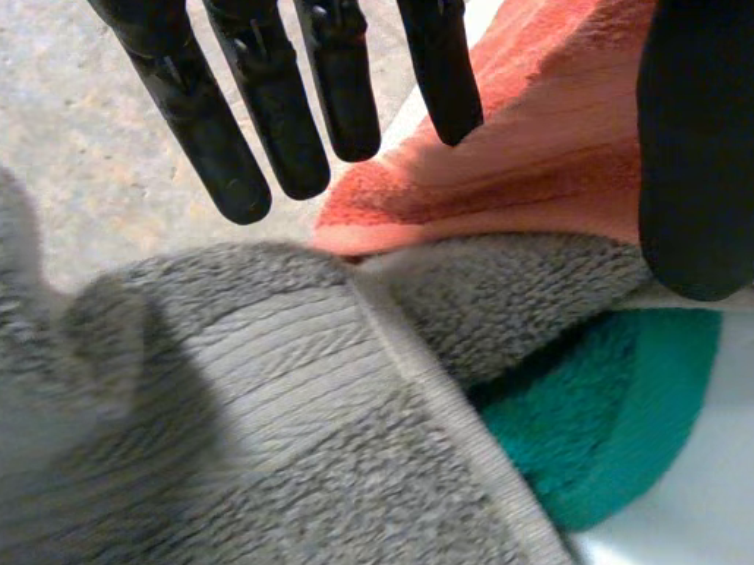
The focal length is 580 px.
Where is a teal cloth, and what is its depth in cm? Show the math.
Pixel: (595, 414)
Endpoints: (578, 329), (666, 469)
Apparent size = √((666 - 578)² + (469 - 329)²) = 165 px
Real size ≈ 3.6 cm
Depth = focal length × real size / apparent size = 580 × 3.6 / 165 = 12.7 cm
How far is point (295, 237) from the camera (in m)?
0.578
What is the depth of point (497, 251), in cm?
14.1
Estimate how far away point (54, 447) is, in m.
0.101
